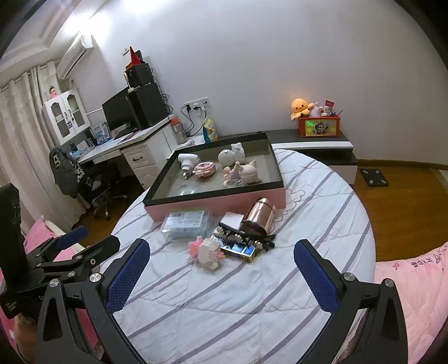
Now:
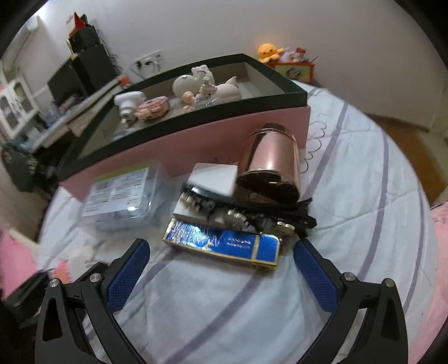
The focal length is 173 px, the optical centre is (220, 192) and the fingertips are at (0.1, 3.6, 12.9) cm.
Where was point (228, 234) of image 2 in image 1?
[234, 244]
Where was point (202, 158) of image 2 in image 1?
[230, 209]
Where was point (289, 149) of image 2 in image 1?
[267, 213]
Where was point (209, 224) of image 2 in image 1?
[227, 239]
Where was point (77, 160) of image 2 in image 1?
[157, 198]
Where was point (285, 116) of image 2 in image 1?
[274, 192]
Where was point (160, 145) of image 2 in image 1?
[209, 201]
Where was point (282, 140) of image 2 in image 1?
[264, 207]
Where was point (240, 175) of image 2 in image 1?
[242, 221]
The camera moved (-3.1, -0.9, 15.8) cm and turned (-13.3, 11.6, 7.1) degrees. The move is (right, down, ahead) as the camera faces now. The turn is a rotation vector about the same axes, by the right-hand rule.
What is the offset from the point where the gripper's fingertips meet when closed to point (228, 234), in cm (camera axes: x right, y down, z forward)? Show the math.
Same point in image 1: (234, 244)
Lens distortion: too large to triangulate
Depth ≈ 10.8 cm
Right of the camera = (x − centre x) × depth ÷ focal length = (228 − 220) × 10.8 ÷ 173 = 0.5 cm
Down from the camera = (y − centre y) × depth ÷ focal length = (234 − 192) × 10.8 ÷ 173 = 2.6 cm
Offset = (right, down, depth) − fingertips = (0.5, 2.6, 10.8) − (0.1, 3.6, 12.9) = (0.4, -1.0, -2.1) cm
Between the fingers? maybe
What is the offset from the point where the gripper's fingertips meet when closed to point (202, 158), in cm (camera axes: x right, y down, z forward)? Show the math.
Same point in image 1: (230, 209)
Lens distortion: too large to triangulate
Depth ≈ 15.1 cm
Right of the camera = (x − centre x) × depth ÷ focal length = (202 − 220) × 15.1 ÷ 173 = -1.6 cm
Down from the camera = (y − centre y) × depth ÷ focal length = (158 − 192) × 15.1 ÷ 173 = -3.0 cm
Offset = (right, down, depth) − fingertips = (-1.6, -3.0, 15.1) − (0.1, 3.6, 12.9) = (-1.7, -6.6, 2.2) cm
Between the fingers? no
